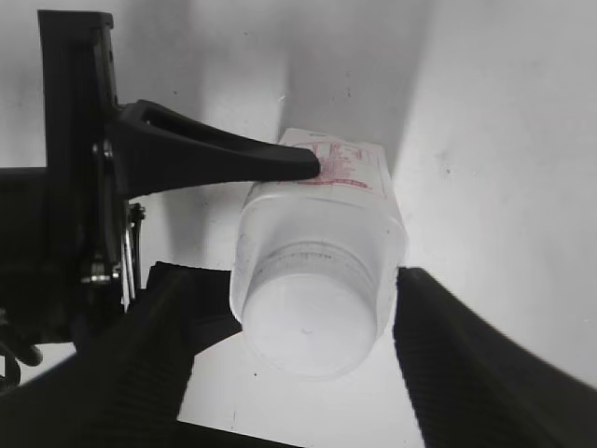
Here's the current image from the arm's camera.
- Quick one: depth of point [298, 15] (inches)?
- It's roughly 8.3 inches from the lens.
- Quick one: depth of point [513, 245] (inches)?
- It's roughly 9.3 inches from the lens.
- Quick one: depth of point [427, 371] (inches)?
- It's roughly 3.8 inches from the lens.
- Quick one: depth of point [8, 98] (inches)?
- It's roughly 9.8 inches from the lens.
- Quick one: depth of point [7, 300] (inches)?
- It's roughly 5.2 inches from the lens.
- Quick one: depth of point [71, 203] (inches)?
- It's roughly 5.5 inches from the lens.
